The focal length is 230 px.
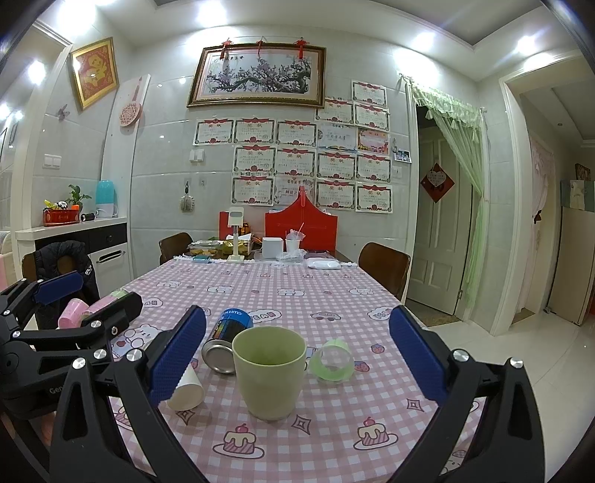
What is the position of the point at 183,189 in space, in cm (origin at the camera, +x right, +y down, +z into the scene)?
(-77.2, -36.5, 141.1)

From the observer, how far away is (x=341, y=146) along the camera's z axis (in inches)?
56.89

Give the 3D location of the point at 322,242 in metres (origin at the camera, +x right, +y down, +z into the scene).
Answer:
(0.151, -0.001, 1.322)

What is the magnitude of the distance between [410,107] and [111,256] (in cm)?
246.7

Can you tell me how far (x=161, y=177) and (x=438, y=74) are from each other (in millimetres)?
2536

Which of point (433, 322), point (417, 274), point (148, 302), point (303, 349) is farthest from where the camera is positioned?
point (417, 274)

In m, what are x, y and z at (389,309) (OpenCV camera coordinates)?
(0.244, 0.175, 0.548)

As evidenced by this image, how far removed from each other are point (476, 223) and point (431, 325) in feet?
3.411

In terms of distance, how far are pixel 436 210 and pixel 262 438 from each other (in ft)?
8.218

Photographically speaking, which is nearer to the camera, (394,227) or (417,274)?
(394,227)

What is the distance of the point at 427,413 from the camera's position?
0.204 meters

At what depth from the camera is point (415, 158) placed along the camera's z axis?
1.486 metres

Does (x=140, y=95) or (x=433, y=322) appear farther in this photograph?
(x=433, y=322)

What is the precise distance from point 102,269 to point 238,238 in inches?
39.03

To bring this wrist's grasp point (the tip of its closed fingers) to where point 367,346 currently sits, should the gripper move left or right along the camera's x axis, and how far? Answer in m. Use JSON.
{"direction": "right", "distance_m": 0.134}

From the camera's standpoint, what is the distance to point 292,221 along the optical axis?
4.227ft

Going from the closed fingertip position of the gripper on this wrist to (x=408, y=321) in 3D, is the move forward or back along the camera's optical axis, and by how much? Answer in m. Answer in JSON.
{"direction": "back", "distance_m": 0.037}

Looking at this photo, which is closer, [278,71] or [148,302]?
[148,302]

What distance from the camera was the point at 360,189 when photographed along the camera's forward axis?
1.497 m

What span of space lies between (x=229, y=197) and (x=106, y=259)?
3.187 ft

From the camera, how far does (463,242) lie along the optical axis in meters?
1.828

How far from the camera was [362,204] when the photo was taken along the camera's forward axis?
1.513 m

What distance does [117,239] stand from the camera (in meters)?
1.274

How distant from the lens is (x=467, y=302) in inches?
69.26

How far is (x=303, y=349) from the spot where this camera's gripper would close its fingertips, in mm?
125

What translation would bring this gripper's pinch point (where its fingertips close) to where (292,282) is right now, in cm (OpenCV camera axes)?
(-1.4, 9.5, 62.8)

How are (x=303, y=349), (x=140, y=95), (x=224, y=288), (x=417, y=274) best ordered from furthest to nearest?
1. (x=417, y=274)
2. (x=140, y=95)
3. (x=224, y=288)
4. (x=303, y=349)
